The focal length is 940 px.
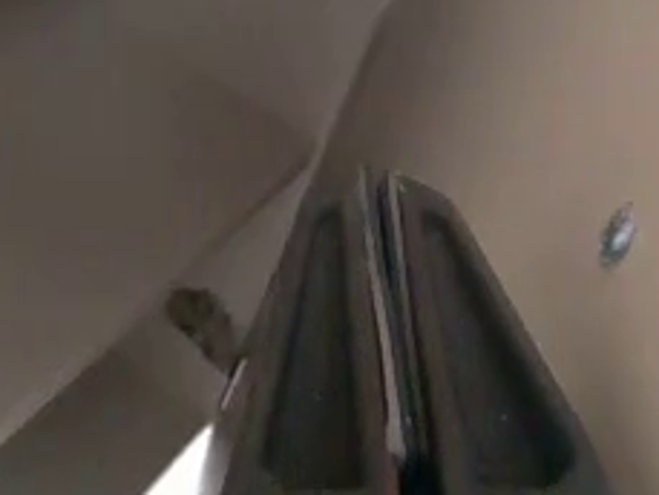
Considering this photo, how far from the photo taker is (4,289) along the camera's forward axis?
14.83 inches

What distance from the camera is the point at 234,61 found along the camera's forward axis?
511 millimetres

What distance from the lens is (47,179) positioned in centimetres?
42.9

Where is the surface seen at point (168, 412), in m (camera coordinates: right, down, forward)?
(-0.113, 0.115, 0.648)

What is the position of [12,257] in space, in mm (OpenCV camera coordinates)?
(-133, 4, 391)

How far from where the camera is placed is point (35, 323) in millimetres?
370

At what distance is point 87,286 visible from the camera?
393mm

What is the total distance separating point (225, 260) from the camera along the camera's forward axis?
1.863 feet

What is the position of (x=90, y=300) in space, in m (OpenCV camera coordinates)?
(-0.100, 0.022, 0.388)

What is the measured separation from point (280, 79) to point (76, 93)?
107 mm

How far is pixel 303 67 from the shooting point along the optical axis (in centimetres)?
49.1

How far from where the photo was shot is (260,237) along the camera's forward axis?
0.544 m

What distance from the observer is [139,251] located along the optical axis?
41.6 cm

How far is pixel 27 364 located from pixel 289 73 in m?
0.219
